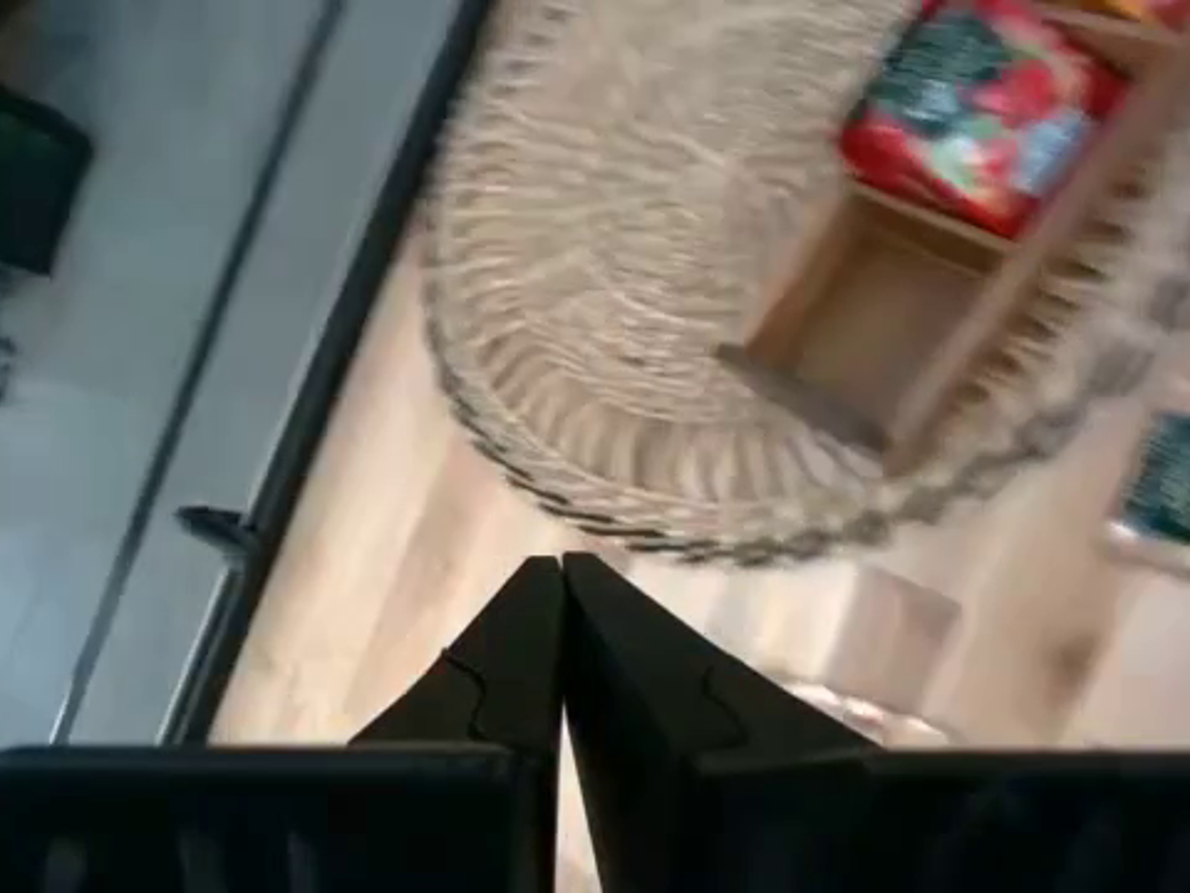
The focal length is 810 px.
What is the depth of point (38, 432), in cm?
241.3
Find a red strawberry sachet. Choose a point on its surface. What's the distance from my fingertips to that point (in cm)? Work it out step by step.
Where the fingertips would meet: pixel (565, 594), depth ≈ 11.0 cm
Red strawberry sachet: pixel (990, 97), depth ≈ 27.3 cm
Ahead = object depth - fingertip depth = 27.3 - 11.0 = 16.3 cm
Right of the fingertips ≈ 16.2 cm
Down from the fingertips ≈ -14.1 cm
Distance = √(ahead² + right² + down²) = √(16.3² + 16.2² + (-14.1)²) = 27.0 cm
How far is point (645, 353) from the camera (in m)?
0.390
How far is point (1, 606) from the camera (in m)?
2.399
